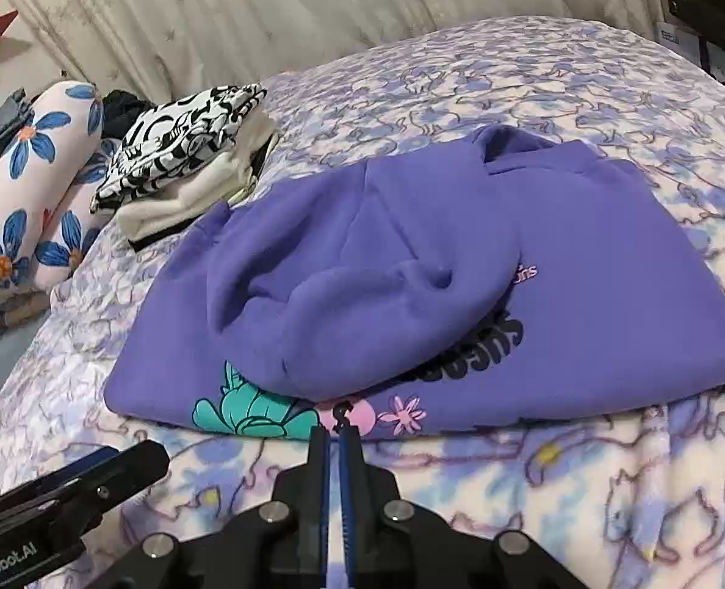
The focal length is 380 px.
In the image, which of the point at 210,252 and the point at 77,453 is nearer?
the point at 77,453

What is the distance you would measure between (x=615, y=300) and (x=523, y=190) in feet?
0.399

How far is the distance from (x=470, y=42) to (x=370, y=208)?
2.658ft

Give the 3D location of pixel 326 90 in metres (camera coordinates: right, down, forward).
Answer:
(-0.074, -0.485, 0.785)

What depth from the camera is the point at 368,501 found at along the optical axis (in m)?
0.079

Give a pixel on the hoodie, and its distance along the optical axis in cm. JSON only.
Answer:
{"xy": [606, 285], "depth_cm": 20.0}

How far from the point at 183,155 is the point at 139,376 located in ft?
1.183

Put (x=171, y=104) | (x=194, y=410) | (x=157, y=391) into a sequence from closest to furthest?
(x=194, y=410) → (x=157, y=391) → (x=171, y=104)

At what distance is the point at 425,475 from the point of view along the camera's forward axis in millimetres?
173

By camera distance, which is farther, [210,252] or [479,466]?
[210,252]

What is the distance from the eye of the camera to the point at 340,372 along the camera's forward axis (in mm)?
193

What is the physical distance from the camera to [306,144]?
58.2 cm

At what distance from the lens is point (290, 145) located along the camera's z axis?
24.00 inches

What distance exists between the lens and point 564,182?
0.273 m

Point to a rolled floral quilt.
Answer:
[20, 206]

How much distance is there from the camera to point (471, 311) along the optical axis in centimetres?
19.2

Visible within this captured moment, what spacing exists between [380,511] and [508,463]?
0.384ft

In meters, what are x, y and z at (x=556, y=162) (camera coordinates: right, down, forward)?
(0.181, -0.127, 0.301)

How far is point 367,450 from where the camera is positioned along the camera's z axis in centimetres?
19.6
